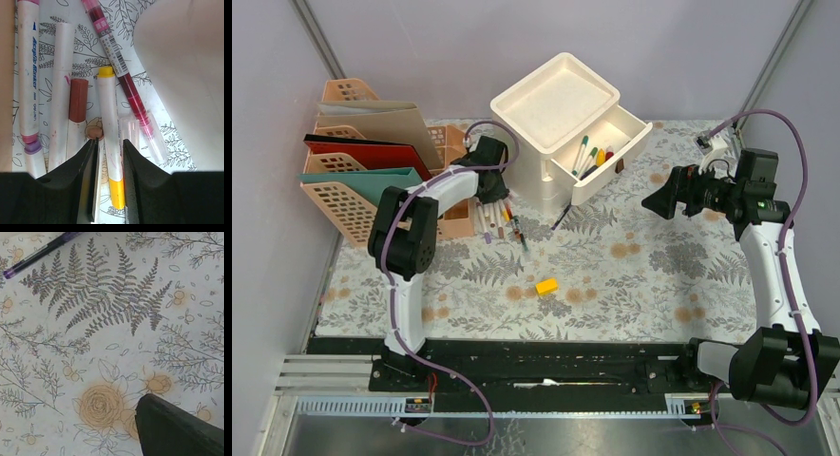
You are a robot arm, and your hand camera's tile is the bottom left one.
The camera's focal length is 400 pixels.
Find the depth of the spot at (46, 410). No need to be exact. 39 cm
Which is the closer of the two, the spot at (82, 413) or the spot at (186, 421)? the spot at (186, 421)
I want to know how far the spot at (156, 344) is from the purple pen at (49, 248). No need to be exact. 16 cm
